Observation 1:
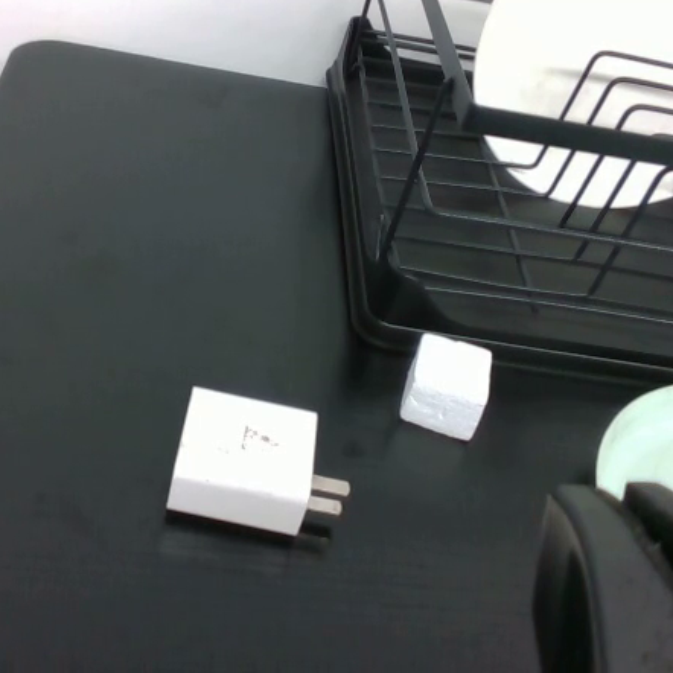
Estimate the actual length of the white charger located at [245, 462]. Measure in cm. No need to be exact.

roughly 7 cm

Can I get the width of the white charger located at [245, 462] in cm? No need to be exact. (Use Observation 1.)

roughly 5 cm

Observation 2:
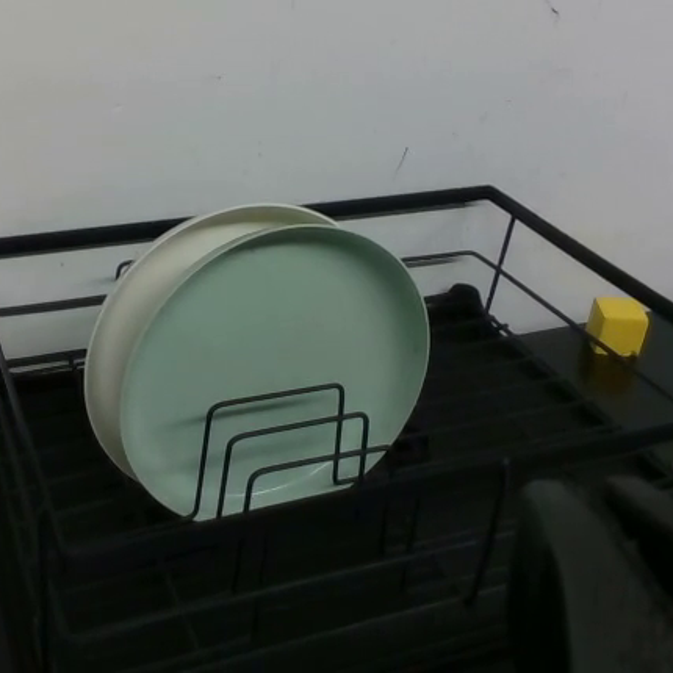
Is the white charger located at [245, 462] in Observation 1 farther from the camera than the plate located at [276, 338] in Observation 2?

nope

